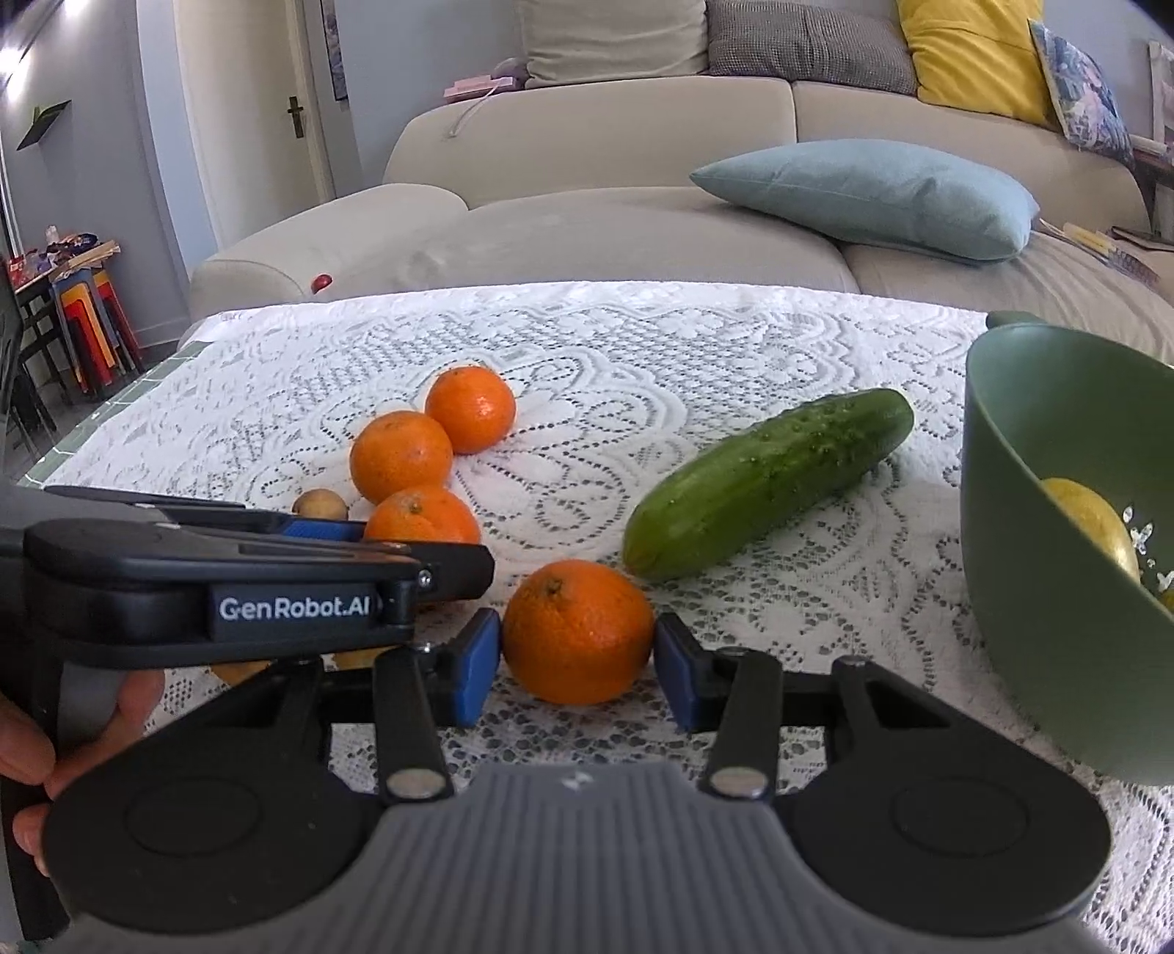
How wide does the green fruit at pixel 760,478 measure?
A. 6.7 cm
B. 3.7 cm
B.
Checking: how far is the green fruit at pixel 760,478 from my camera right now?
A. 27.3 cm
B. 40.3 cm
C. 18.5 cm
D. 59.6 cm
C.
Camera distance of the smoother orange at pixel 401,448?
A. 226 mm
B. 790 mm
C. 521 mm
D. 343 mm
A.
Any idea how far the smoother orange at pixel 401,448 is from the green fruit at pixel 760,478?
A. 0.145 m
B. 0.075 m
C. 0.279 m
A.
